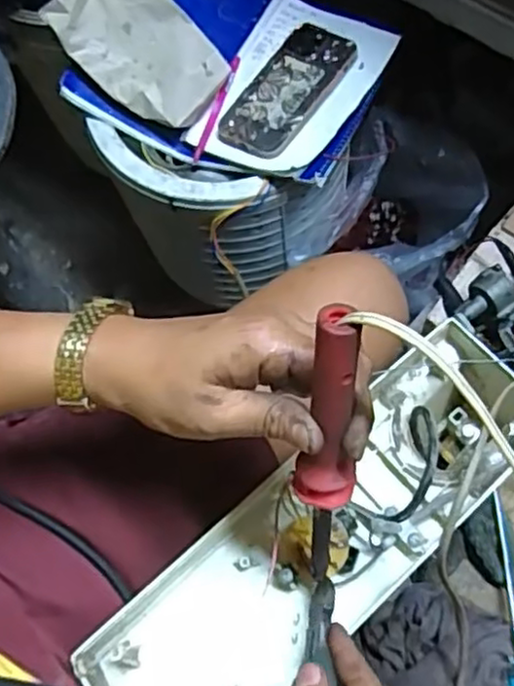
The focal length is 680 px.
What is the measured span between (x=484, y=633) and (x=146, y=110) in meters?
0.574

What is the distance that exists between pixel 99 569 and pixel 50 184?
82.5 centimetres

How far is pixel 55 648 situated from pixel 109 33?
55.3cm

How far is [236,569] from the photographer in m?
0.424

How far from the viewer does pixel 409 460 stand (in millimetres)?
429

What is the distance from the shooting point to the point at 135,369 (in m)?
0.324

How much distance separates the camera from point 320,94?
685 millimetres

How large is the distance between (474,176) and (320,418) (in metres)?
0.501

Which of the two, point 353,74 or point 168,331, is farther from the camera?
point 353,74

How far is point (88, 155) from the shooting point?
104.1cm

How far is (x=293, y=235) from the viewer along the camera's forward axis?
79.9 centimetres

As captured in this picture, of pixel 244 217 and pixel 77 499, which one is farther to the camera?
pixel 244 217

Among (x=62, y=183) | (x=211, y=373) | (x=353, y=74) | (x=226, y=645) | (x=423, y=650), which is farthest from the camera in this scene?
(x=62, y=183)

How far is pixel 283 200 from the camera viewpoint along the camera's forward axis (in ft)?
2.325

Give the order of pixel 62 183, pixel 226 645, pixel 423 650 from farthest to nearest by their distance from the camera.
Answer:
pixel 62 183 > pixel 423 650 > pixel 226 645

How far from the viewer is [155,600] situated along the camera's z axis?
0.422 meters

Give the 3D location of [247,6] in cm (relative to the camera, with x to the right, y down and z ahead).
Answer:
(-1.0, -38.6, 75.8)

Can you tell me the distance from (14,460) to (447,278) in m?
0.390

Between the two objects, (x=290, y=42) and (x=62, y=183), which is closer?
(x=290, y=42)

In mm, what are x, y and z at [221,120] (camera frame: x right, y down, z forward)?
(-35, -234, 704)

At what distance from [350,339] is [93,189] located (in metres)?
0.942

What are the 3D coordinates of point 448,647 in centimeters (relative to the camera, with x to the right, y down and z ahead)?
(14.3, 22.3, 51.0)

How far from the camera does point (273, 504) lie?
0.428m
